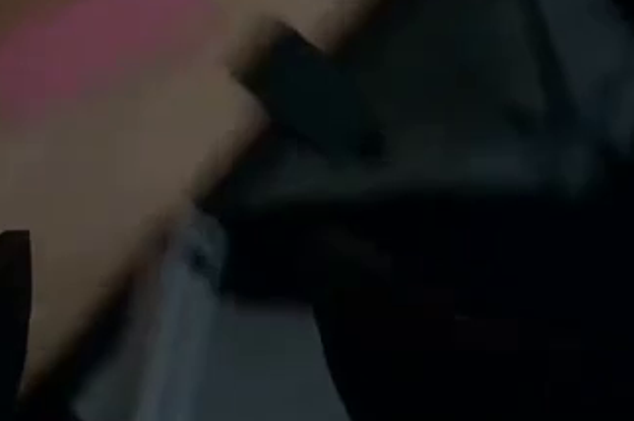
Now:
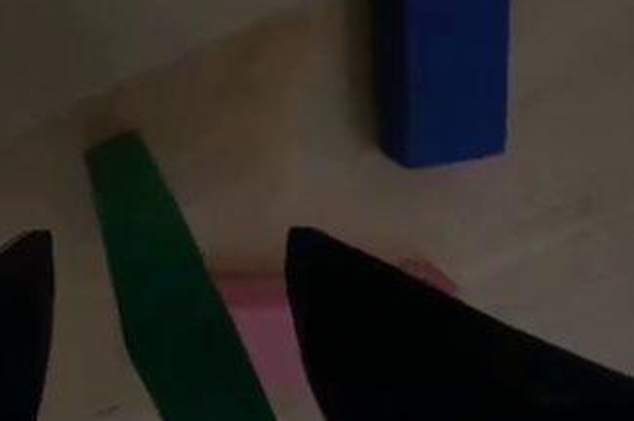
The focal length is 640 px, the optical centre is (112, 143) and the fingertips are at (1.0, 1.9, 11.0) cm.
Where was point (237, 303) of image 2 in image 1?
[15, 29]
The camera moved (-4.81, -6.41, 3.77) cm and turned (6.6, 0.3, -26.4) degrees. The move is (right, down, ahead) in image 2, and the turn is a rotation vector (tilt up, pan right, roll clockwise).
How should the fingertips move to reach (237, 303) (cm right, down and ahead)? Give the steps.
Same point in image 1: (15, 29)
Lens distortion: small
Corrected for the turn = (15, 29) rotated by (-6.6, -0.3, 26.4) degrees = (57, 70)
Disparity in y = 70 - 303 = -233 px
Pixels from centre = 70 - 143 = -73 px
Depth = (focal length * move down - pixels from centre * move ahead) / disparity = (640 * (-6.41) - (-73) * 3.77) / (-233) = (-4102.4 - (-275.21)) / (-233) = -3827.19 / (-233) = 16.4 cm
Right of the camera = (x - centre x) * depth / focal length = (237 - 112) * 16.4 / 640 = 3.2 cm
Down from the camera = (y - centre y) * depth / focal length = (303 - 143) * 16.4 / 640 = 4.1 cm
From the fingertips = (right, down, depth) - fingertips = (3.2, 4.1, 16.4) - (1.0, 1.9, 11.0) = (2.2, 2.2, 5.4) cm
If I closed now, would that point be between the fingertips? no
